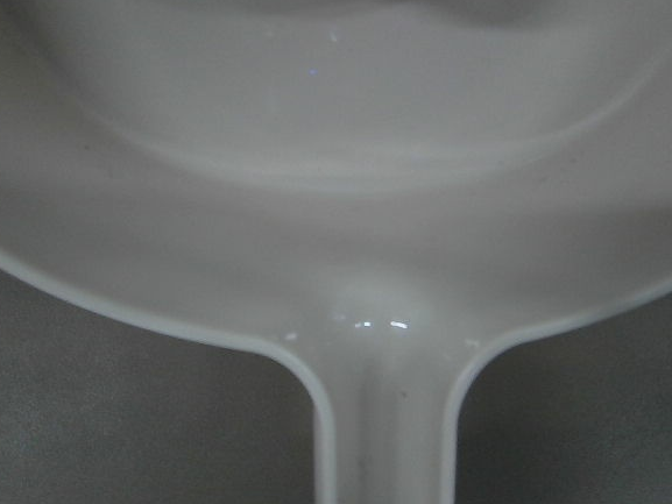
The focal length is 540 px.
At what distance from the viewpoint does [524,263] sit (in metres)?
0.142

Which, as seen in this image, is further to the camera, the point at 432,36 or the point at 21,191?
the point at 432,36

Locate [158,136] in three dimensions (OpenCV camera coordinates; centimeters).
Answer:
(-5.1, -3.3, 15.6)

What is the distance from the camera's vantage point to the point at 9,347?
0.170m

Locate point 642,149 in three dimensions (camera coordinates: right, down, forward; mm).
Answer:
(85, -28, 149)

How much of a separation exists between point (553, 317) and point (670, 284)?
2.7cm

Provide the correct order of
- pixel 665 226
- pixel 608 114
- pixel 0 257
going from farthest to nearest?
pixel 608 114 > pixel 665 226 > pixel 0 257

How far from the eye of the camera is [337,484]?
4.88 inches

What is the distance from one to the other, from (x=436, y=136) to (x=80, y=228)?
0.328 ft

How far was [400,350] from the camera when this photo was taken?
137 millimetres

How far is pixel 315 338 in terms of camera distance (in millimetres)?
134

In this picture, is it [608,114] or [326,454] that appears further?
[608,114]

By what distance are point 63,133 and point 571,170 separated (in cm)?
14.2

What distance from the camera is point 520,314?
0.428 ft

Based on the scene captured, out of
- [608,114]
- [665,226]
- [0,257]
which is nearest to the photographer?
[0,257]

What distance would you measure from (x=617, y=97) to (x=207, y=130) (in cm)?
11.9

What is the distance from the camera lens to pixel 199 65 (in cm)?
15.0

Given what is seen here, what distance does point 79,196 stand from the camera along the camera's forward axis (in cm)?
13.8

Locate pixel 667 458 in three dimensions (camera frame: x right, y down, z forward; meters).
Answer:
(0.125, 0.078, 0.203)

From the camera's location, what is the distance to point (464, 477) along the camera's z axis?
200 millimetres

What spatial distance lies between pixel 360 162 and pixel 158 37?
6.5cm

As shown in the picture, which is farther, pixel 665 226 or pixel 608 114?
pixel 608 114

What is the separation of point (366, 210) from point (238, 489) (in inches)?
4.49
